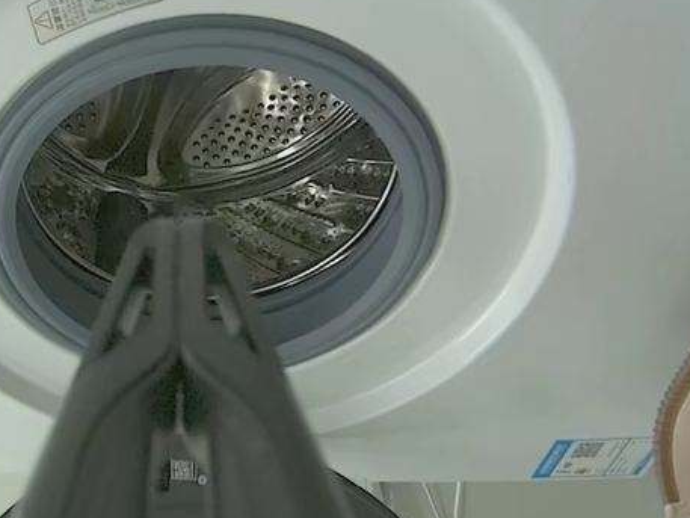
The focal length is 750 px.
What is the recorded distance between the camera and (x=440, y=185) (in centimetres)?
54.5

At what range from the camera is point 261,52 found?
1.461 ft

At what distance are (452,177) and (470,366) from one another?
191 mm

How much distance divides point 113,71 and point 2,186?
4.64 inches

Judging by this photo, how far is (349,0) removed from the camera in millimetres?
435

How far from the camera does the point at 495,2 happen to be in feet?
1.426

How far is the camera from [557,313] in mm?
635

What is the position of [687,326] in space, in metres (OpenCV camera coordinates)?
(0.266, 0.053, 0.676)

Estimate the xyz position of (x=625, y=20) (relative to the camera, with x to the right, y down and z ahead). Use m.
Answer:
(0.156, -0.137, 0.462)

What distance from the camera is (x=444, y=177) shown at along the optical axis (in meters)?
0.546

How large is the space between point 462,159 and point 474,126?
0.028 m

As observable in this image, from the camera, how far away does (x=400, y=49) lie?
46.5 centimetres

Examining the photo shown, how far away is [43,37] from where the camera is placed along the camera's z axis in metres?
0.407

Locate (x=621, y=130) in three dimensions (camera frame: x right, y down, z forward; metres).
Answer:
(0.170, -0.082, 0.520)

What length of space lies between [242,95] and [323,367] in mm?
345

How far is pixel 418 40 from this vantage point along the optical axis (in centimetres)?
46.2

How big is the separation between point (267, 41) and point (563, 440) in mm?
508
